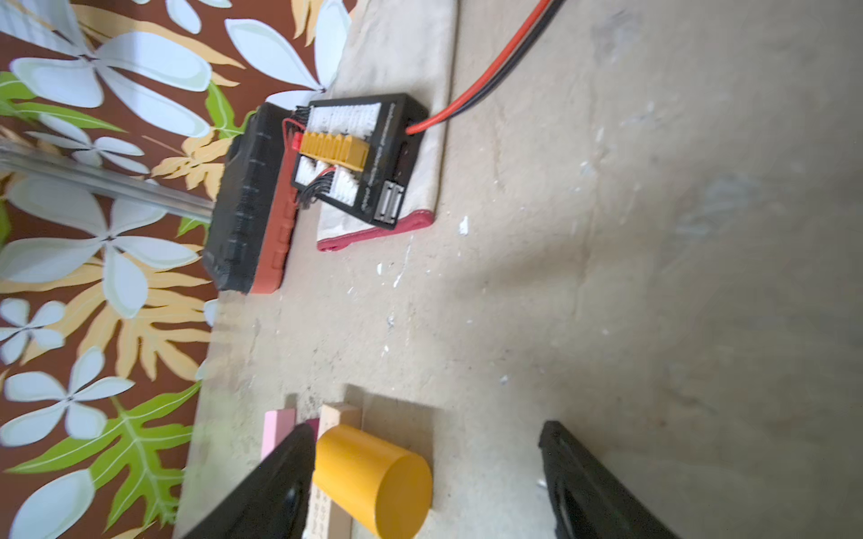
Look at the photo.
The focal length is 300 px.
[request] Sweeping right in the camera image, does the gripper travel toward or away from the pink bar at (280, 420)?
(a) toward
(b) away from
[reply] (b) away from
[request] Is the sign of range_to(the orange-yellow cylinder at (375, 478)) minus range_to(the pink bar at (280, 420)) negative or positive?
(a) positive
(b) negative
[reply] (b) negative
[request] Which direction should the pink bar at (280, 420) be pushed, away from the camera or toward the camera, so it ends up the same distance from the lens as the orange-yellow cylinder at (375, 478)?
(a) toward the camera
(b) away from the camera
[reply] (a) toward the camera
[request] Pulling the pink bar at (280, 420) to centre it in the picture: is the trailing edge its left or right side?
(a) right
(b) left
[reply] (b) left
